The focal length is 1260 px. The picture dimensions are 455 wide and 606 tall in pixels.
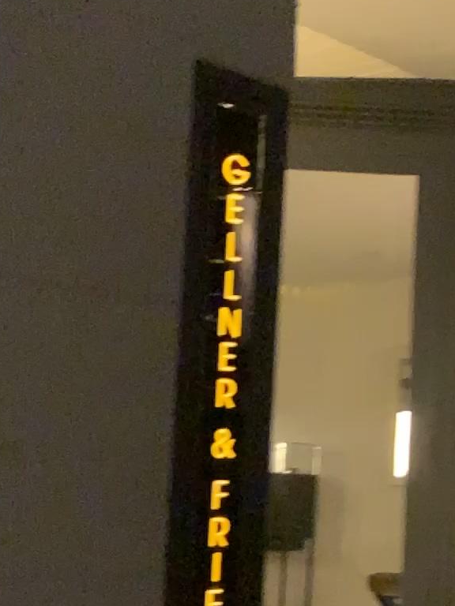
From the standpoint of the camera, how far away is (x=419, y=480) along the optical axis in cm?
399

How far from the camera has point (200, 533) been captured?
2351mm

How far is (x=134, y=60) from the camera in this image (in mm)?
2316

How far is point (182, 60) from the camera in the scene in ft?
7.87

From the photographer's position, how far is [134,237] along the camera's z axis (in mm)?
2298

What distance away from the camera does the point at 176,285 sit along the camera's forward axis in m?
2.36

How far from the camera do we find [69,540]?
7.10 feet

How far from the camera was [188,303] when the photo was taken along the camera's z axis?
2372 mm
